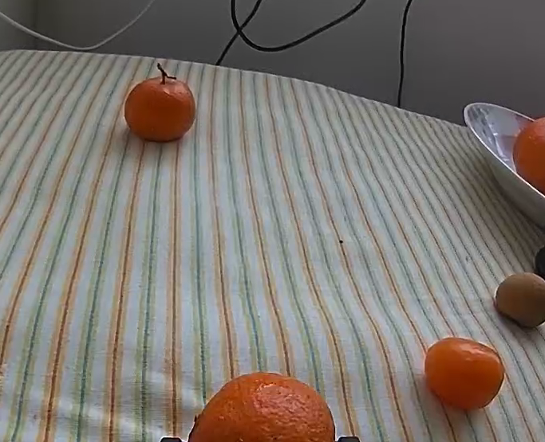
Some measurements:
The 3D distance between the point at [479, 366] and the point at [273, 37] comes to 426 mm.
Seen from the camera, the point at [479, 366] lies at a depth of 148 mm.
The z-distance from the camera to the point at [242, 103] is 318 mm.
The image puts the point at [374, 381] at a depth of 158 mm.
Of the point at [179, 97] and the point at [199, 214], the lower depth value goes to the point at [199, 214].
From the look of it, the point at [273, 37] is 492 mm from the camera.
In the real scene, the point at [473, 316] and the point at [242, 103] are separated by 197 mm, point to point.
The point at [473, 316] lies at roughly 203 mm from the camera.
